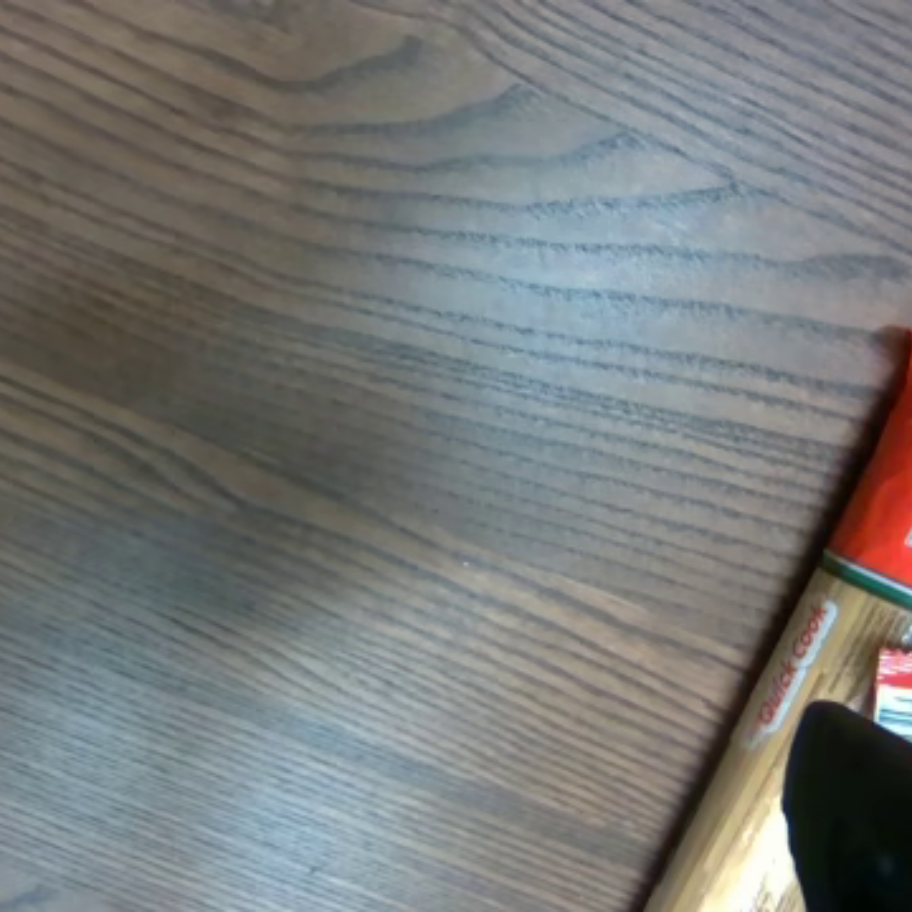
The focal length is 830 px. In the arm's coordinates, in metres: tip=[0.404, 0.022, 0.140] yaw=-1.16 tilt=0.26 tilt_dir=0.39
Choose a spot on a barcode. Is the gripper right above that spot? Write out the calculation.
Barcode: at (908, 708)
Spot straight below the gripper: (334, 475)
Gap right in the picture ≈ 0.151 m
Gap up in the picture ≈ -0.052 m
Picture right, in the arm's axes = (cos(yaw), sin(yaw)) = (cos(-1.16), sin(-1.16)) = (0.399, -0.917)
Picture up, in the arm's axes = (-sin(yaw), cos(yaw)) = (0.917, 0.399)
Move = gap right × picture right + gap up × picture up = 0.151 × (0.399, -0.917) + (-0.052) × (0.917, 0.399) = (0.013, -0.159) m
Goal = tip + move = (0.404, 0.022) + (0.013, -0.159) = (0.417, -0.137) m
Distance to move = √(0.013² + (-0.159)²) = 0.160 m
Lined up (within 0.02 m)? 0.160 ≥ 0.02, so no
